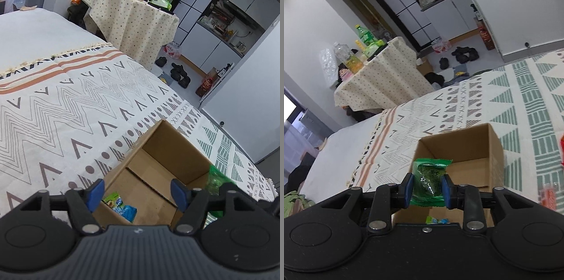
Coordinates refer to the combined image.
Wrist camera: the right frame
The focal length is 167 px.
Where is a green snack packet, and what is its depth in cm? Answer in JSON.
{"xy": [430, 168], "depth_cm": 14.0}
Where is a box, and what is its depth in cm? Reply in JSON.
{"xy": [495, 150], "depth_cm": 24.9}
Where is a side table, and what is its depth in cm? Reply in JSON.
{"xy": [377, 83], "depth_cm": 84.6}
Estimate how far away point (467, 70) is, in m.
1.580
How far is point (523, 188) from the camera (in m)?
0.250
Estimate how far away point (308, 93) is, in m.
1.313
